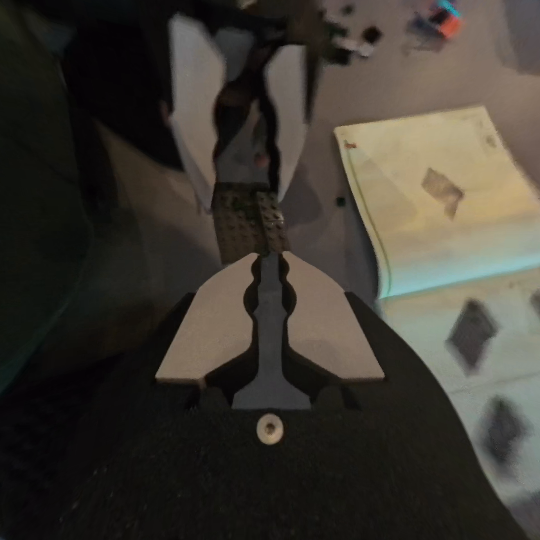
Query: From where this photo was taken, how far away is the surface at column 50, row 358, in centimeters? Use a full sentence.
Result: The surface at column 50, row 358 sits 21.2 centimeters from the camera.
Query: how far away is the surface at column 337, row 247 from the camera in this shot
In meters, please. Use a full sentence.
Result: The camera sees the surface at column 337, row 247 at a depth of 0.233 meters.
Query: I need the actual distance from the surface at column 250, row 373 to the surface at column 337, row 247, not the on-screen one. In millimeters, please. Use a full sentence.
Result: The surface at column 337, row 247 lies at a distance from the surface at column 250, row 373 of about 185 millimeters.
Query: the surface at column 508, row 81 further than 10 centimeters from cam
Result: Yes.
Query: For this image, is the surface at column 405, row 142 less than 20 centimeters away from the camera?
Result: No.
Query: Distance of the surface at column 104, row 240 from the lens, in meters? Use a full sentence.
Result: From where the picture was taken, the surface at column 104, row 240 is about 0.227 meters away.
